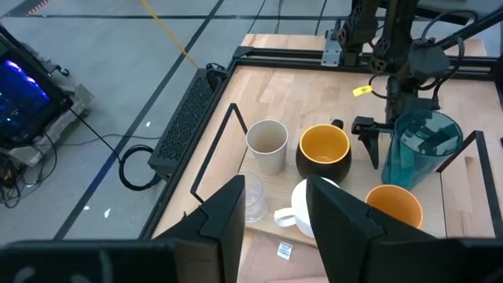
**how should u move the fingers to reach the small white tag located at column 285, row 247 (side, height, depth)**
Right by 2.1 inches, down by 12.4 inches, forward by 12.3 inches.

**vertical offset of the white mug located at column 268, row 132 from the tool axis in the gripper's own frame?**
Down by 4.0 inches.

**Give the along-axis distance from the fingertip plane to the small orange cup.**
10.3 inches.

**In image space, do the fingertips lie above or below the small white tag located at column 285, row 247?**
Above.

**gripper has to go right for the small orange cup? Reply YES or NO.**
YES.

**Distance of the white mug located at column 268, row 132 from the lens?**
20.6 inches.

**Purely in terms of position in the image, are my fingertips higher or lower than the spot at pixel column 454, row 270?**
Higher.

